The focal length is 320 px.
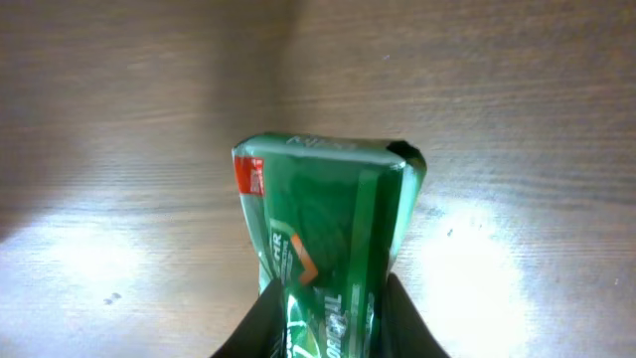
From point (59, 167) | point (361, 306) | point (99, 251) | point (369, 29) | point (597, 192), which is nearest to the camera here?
point (361, 306)

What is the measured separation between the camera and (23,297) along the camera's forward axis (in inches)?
9.57

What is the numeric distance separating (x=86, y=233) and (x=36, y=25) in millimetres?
124

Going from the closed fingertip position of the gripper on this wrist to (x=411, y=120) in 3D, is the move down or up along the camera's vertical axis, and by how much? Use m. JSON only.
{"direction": "up", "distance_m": 0.063}

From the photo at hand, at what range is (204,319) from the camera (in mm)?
233

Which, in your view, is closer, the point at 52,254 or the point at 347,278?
the point at 347,278

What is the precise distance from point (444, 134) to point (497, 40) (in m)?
0.047

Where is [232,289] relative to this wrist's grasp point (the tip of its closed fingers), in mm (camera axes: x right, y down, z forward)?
(-56, 41, 123)

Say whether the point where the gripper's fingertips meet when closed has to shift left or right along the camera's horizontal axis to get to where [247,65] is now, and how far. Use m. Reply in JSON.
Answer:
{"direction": "left", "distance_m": 0.033}

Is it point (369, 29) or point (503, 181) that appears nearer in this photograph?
point (369, 29)

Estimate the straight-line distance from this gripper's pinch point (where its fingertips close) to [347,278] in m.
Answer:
0.021

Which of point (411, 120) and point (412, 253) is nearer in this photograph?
point (411, 120)

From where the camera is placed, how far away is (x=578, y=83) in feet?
0.480

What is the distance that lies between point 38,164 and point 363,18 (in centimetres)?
20.6

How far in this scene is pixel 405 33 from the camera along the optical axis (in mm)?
145

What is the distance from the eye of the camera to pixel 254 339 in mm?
61

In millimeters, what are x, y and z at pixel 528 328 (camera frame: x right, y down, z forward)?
(138, 98, 207)

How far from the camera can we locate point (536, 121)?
15.5 centimetres

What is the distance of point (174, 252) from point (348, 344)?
16.4 cm

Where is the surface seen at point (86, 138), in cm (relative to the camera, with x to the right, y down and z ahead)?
(-13.0, -2.3, 18.3)

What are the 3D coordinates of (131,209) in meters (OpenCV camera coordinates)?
(-0.114, 0.019, 0.199)

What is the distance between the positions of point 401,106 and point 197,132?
0.108 meters

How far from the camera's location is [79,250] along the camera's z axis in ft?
0.713

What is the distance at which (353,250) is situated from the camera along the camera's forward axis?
78 millimetres

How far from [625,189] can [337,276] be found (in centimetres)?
17.7

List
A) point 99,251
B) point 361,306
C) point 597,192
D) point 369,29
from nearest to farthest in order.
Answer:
point 361,306 < point 369,29 < point 597,192 < point 99,251

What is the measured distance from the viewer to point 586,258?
0.598ft
